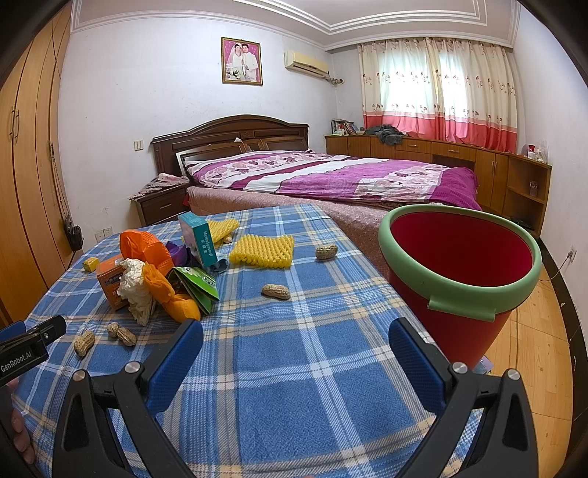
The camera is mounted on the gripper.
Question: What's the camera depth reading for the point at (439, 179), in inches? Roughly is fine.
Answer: 37 in

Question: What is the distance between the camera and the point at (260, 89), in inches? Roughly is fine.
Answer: 86 in

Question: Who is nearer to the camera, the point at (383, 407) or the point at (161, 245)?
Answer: the point at (383, 407)

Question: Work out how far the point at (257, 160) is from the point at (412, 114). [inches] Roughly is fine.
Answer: 94 in

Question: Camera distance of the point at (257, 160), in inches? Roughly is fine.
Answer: 80 in

